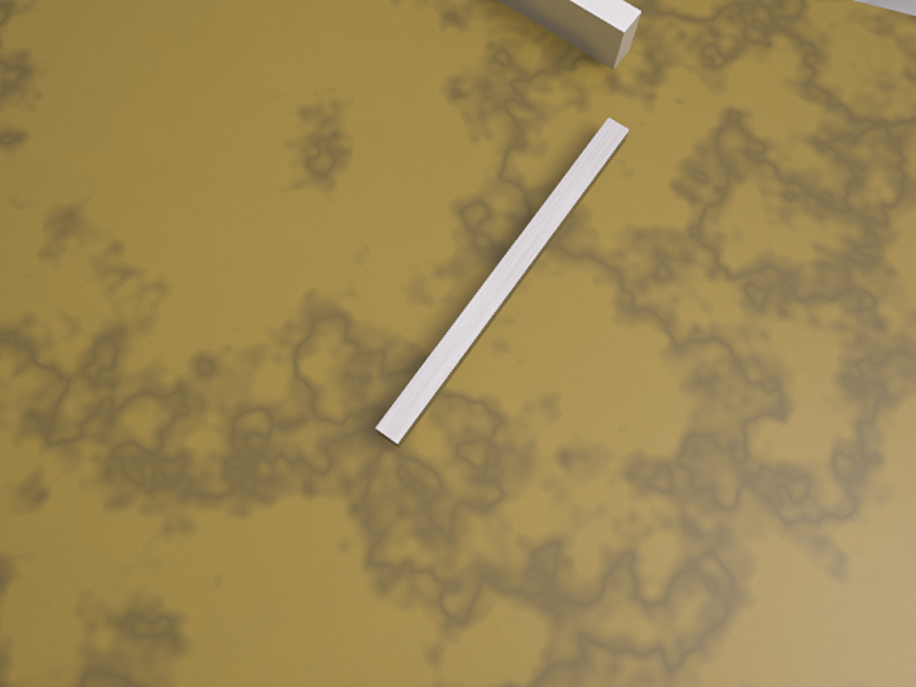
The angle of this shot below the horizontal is 73 deg.
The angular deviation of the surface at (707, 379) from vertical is 90 deg.
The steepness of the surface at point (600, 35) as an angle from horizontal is 90 deg.
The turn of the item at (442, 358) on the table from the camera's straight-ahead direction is 36 deg.
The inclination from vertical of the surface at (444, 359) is 90 deg.
